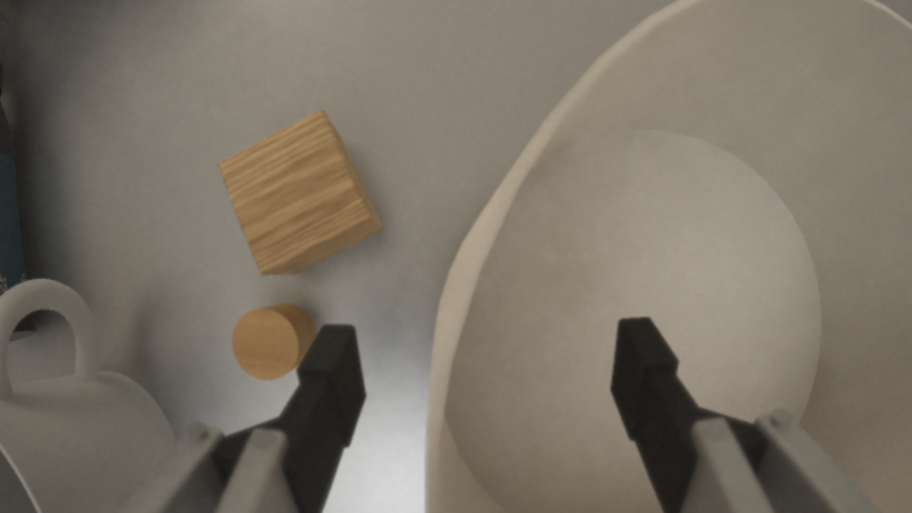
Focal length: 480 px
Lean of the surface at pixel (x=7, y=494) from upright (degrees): 3
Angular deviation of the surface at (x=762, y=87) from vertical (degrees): 1
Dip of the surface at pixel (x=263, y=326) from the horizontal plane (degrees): 0
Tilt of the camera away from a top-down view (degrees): 3
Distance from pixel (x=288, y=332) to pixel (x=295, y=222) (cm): 3.6
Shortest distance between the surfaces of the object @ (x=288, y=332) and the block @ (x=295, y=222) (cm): 1.1
